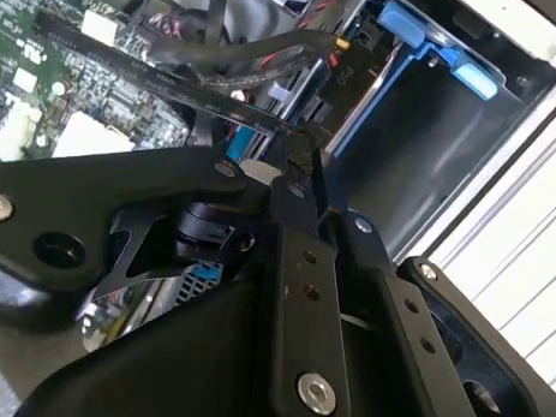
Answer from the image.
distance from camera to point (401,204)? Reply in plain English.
Judging by eye, point (401,204) is 0.214 meters from the camera.

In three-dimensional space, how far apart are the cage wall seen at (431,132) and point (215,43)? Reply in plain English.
The real-world distance between the cage wall seen at (431,132) and point (215,43) is approximately 0.111 meters.

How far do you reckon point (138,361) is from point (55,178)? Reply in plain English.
distance from point (138,361) to point (55,178) is roughly 0.035 meters

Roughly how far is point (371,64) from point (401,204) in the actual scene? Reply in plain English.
Between point (371,64) and point (401,204), the distance is 0.073 meters.

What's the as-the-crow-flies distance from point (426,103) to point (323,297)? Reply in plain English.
Point (426,103) and point (323,297) sit about 0.192 meters from each other.

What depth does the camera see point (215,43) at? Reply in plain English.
The camera is separated from point (215,43) by 0.212 meters.

